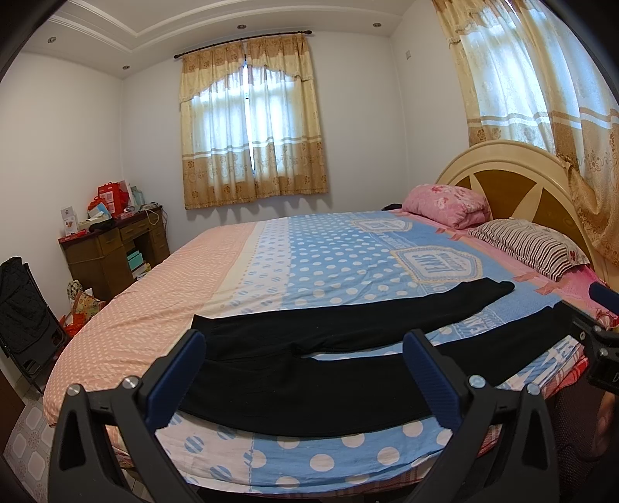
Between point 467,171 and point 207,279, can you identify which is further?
point 467,171

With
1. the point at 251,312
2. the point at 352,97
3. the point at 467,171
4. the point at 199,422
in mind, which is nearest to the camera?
the point at 199,422

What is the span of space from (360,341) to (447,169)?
5.925ft

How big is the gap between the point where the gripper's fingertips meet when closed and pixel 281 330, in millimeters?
375

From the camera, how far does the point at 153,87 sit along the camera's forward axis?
1824mm

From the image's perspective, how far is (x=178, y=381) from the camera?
0.08m

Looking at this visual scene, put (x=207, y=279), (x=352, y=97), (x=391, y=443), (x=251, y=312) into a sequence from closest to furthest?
(x=391, y=443)
(x=251, y=312)
(x=207, y=279)
(x=352, y=97)

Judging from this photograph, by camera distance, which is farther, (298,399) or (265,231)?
(265,231)

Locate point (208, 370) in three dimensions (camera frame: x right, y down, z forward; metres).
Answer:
(-0.167, 0.191, 0.371)

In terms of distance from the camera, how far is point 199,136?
2.10m

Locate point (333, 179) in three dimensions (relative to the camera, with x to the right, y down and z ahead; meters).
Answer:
(0.335, -0.901, 2.378)

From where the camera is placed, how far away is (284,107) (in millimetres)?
2050

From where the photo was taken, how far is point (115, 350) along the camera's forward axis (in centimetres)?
38.7

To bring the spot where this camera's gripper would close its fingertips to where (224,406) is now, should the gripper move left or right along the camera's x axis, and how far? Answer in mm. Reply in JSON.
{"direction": "left", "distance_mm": 119}

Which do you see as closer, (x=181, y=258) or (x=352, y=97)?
(x=181, y=258)

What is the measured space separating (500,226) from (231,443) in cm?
126.4

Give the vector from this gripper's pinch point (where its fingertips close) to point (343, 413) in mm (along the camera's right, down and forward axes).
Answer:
(60, 181, 161)

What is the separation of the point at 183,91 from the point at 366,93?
2.02m

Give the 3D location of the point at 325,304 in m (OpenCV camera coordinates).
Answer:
(0.059, 0.099, 0.579)

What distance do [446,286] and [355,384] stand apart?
1.424ft

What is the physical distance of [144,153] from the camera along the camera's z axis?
212.9 centimetres

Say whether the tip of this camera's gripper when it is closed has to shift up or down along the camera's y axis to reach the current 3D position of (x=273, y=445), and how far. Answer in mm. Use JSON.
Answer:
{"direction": "down", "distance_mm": 213}

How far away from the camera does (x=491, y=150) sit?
1002mm

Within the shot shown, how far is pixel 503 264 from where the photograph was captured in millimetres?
646

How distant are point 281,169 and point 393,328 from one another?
85.62 inches

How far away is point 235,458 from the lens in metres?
0.23

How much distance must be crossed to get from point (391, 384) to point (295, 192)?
2.25 m
